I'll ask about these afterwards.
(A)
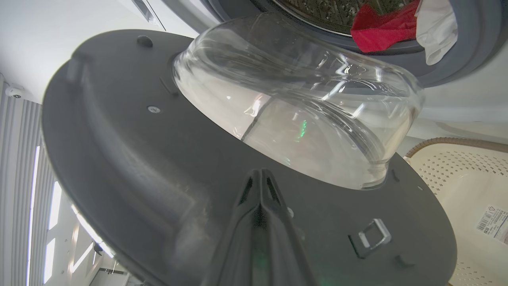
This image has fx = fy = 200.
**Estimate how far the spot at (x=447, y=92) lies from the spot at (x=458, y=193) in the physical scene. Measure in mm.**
Approx. 272 mm.

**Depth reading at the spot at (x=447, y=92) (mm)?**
Approx. 251 mm.

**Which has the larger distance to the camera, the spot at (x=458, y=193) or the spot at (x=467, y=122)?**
The spot at (x=458, y=193).

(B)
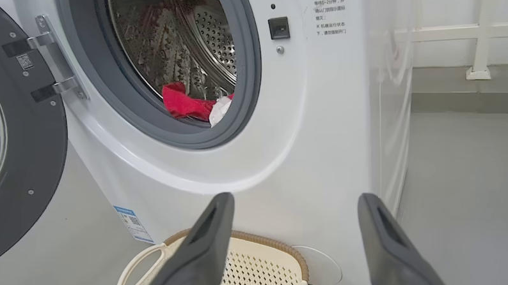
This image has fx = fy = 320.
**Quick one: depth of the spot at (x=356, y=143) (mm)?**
Approx. 337 mm.

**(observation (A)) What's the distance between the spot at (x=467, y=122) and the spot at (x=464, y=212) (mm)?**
Approx. 244 mm.

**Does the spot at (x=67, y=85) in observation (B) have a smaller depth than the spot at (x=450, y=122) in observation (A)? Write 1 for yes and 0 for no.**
0

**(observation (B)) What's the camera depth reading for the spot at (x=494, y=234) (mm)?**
Approx. 543 mm.

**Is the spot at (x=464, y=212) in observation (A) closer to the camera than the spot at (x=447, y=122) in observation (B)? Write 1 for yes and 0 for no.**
1

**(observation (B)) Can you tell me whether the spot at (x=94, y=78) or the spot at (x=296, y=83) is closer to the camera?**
The spot at (x=296, y=83).

